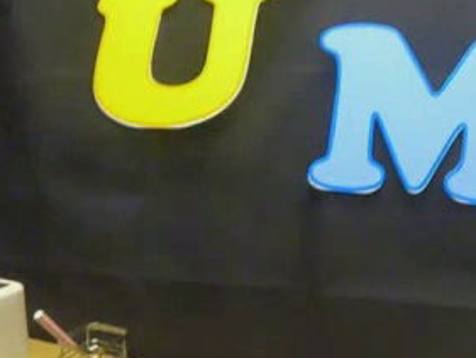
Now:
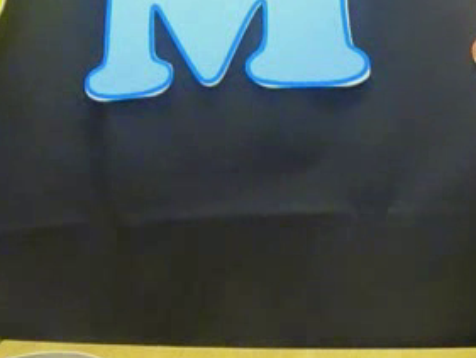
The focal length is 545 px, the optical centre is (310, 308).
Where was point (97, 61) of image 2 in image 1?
[321, 153]
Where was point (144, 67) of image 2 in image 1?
[361, 166]
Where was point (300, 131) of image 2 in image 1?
out of view
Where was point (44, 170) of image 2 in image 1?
[259, 237]
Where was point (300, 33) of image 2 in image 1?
out of view
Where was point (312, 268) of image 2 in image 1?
[472, 351]
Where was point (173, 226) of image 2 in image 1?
[366, 302]
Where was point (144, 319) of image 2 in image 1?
out of view
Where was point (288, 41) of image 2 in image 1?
out of view
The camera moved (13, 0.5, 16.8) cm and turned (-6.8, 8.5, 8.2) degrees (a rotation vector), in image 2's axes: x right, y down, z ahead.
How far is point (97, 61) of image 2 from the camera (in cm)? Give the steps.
Match in image 1: (321, 153)
Lens distortion: too large to triangulate
Depth ≈ 61.2 cm
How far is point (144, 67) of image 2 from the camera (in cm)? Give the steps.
Match in image 1: (361, 166)
Lens distortion: too large to triangulate
Depth ≈ 61.4 cm
